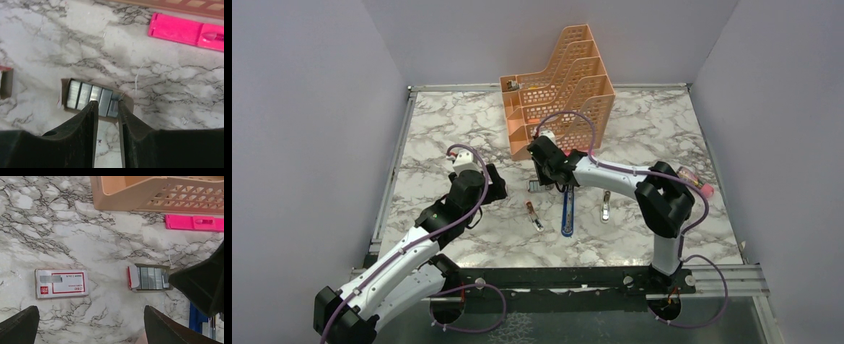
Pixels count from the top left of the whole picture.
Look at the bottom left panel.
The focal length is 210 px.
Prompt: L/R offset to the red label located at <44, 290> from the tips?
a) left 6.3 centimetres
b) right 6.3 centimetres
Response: a) left 6.3 centimetres

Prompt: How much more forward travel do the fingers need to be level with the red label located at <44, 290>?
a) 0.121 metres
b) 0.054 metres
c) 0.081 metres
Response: c) 0.081 metres

